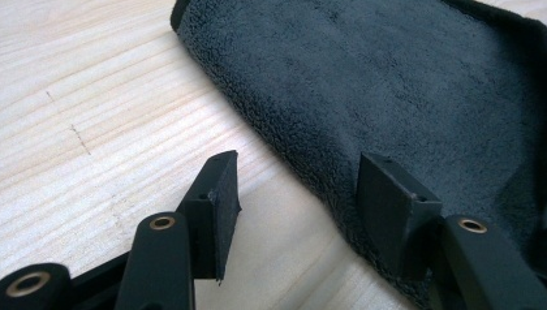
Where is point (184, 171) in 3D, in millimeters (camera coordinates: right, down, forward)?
(-37, 7, 116)

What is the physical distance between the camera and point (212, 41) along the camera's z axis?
0.14m

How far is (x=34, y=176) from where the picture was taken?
110 millimetres

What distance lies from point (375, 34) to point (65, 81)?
0.17m

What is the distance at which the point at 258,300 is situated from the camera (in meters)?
0.09

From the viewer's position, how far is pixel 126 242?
100mm

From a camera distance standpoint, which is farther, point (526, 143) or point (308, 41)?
point (308, 41)

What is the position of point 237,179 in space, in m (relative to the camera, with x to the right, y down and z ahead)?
(-0.014, 0.010, 0.114)

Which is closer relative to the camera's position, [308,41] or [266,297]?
[266,297]

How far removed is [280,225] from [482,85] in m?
0.14

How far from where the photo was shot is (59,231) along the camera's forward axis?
100mm

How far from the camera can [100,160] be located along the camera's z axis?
116mm

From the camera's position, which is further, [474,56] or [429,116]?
[474,56]

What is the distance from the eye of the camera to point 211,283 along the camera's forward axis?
0.10 m

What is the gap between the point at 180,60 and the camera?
0.15 m

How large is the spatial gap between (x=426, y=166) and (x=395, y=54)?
3.26 inches

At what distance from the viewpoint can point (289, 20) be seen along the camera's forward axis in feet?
0.54

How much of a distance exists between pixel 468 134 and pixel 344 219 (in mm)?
76

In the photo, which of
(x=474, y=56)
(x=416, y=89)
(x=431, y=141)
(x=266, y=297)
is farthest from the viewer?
(x=474, y=56)

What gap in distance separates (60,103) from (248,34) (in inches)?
3.79

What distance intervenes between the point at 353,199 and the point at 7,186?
0.423 feet

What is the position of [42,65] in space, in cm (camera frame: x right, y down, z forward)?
(-11.6, -4.5, 14.1)

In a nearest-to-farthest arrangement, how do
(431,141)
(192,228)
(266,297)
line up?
(192,228) → (266,297) → (431,141)
